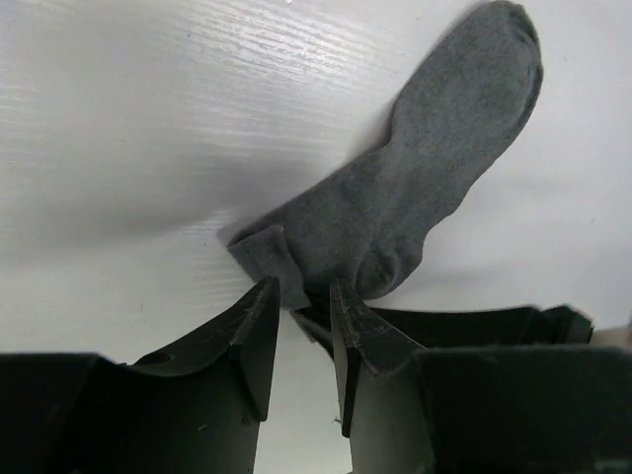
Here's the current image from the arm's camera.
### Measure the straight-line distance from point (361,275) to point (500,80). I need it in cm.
13.6 cm

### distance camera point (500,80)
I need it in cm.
21.7 cm

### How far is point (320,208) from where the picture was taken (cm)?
20.0 cm

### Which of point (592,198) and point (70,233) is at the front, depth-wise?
point (70,233)

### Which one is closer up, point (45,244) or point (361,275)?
point (45,244)

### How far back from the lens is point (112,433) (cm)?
3.7 cm

